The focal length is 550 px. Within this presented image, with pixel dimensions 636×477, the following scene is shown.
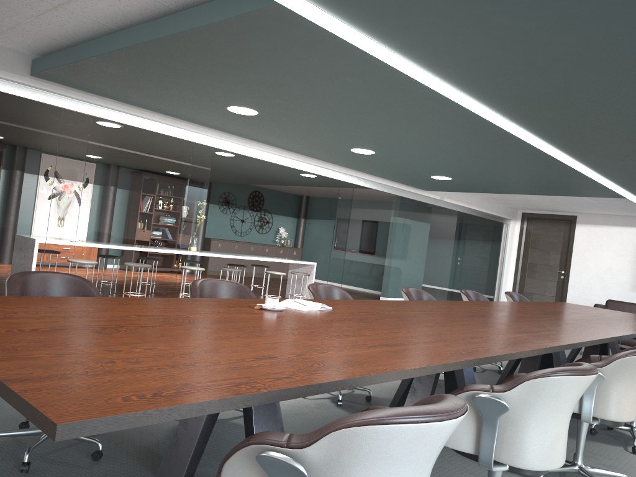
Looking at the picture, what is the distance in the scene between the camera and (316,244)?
14.5 metres

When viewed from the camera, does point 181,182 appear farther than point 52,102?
Yes

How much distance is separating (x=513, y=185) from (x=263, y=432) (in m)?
6.05

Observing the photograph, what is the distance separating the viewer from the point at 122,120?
483cm

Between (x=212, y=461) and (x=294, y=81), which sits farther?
(x=294, y=81)

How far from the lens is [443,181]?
23.2ft

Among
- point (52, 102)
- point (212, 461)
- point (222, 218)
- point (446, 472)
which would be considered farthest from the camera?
point (222, 218)

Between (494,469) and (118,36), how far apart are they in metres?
2.99

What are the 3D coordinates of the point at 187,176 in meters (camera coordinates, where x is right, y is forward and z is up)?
(-1.27, 5.39, 0.61)

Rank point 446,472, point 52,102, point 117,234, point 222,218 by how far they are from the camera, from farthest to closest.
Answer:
1. point 222,218
2. point 117,234
3. point 52,102
4. point 446,472

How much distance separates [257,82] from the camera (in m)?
3.54

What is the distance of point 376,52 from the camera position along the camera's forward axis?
2.68 metres

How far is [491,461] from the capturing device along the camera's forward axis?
187 cm

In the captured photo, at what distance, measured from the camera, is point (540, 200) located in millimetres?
9006

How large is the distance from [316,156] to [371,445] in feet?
17.9

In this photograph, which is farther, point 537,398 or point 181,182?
point 181,182

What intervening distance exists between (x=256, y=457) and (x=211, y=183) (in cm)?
1161

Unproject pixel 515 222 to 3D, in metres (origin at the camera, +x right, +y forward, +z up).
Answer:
(3.91, 10.92, 0.33)

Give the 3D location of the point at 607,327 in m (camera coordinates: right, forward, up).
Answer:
(2.14, 4.07, -0.66)

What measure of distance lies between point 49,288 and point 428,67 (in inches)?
85.3

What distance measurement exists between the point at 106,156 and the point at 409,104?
270 cm

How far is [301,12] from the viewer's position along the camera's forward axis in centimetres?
232

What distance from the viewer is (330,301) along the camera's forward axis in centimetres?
342
